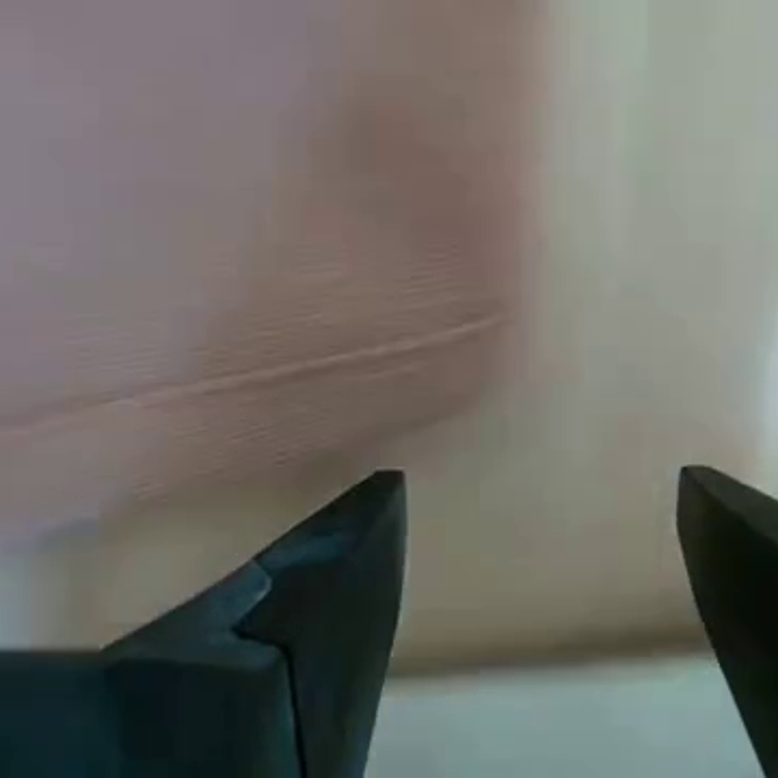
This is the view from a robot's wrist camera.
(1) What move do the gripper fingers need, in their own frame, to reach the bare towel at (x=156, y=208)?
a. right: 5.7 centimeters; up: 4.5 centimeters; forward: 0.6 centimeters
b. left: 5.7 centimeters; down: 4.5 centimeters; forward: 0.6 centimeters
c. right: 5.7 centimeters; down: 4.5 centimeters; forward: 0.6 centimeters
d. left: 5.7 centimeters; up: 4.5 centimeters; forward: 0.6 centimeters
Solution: d. left: 5.7 centimeters; up: 4.5 centimeters; forward: 0.6 centimeters
